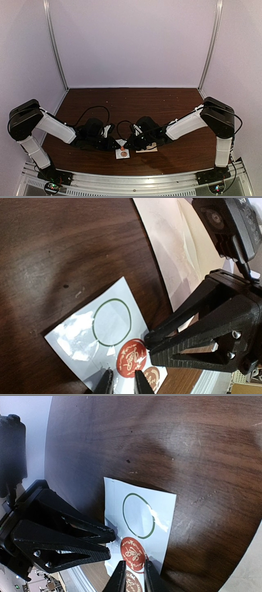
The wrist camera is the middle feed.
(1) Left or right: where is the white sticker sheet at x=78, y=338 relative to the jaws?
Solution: left
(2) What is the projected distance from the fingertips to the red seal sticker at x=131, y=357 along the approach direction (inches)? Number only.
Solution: 0.7
